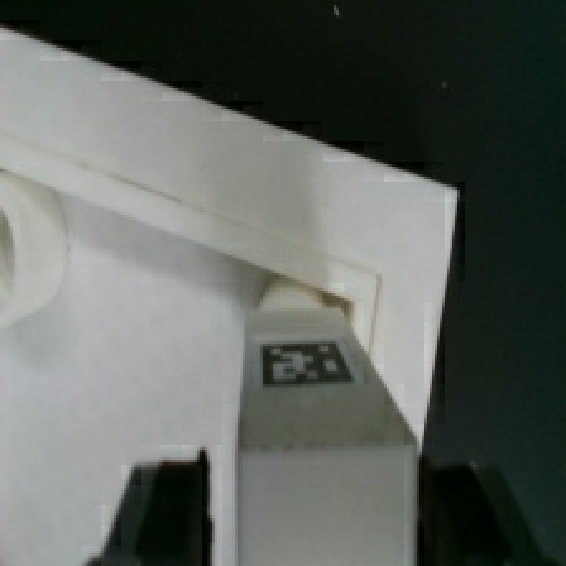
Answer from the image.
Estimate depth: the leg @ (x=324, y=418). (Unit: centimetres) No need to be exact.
Looks like 7 centimetres.
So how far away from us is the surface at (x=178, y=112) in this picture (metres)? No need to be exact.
Approximately 0.13 metres.
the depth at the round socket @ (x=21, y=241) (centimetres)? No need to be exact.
Around 14 centimetres.
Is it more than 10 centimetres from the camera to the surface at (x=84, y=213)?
Yep
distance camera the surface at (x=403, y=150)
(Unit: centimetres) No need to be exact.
The depth is 15 centimetres.
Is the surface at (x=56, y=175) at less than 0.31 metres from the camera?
Yep
